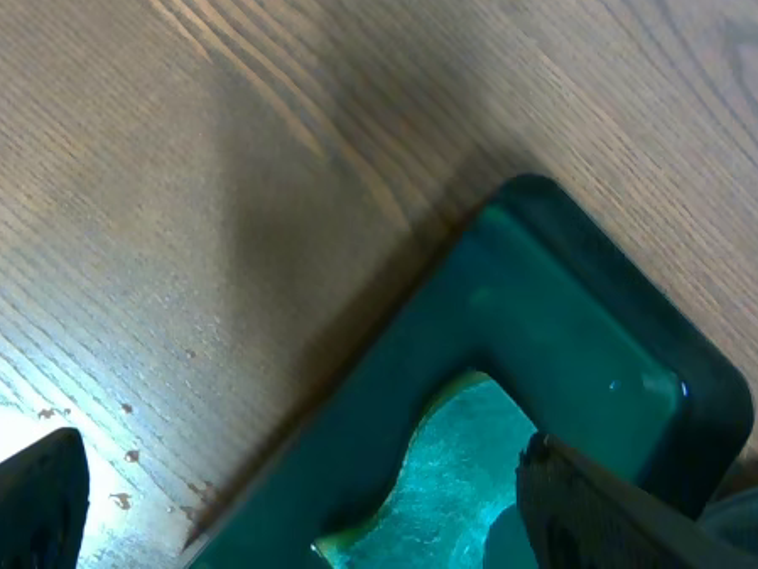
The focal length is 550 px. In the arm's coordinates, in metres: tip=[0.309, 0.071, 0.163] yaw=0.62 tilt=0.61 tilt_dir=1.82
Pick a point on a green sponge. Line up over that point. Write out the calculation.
Green sponge: pixel (444, 519)
Spot straight below the gripper: (215, 374)
Error right in the image ≈ 0.103 m
Error up in the image ≈ -0.065 m
Image right, in the arm's axes = (cos(yaw), sin(yaw)) = (cos(0.62), sin(0.62)) = (0.814, 0.581)
Image up, in the arm's axes = (-sin(yaw), cos(yaw)) = (-0.581, 0.814)
Move = error right × image right + error up × image up = 0.103 × (0.814, 0.581) + (-0.065) × (-0.581, 0.814) = (0.122, 0.007) m
Target = tip + move = (0.309, 0.071) + (0.122, 0.007) = (0.431, 0.078) m
Distance to move = √(0.122² + 0.007²) = 0.122 m
Lined up to begin with (within 0.02 m)? 0.122 ≥ 0.02, so no
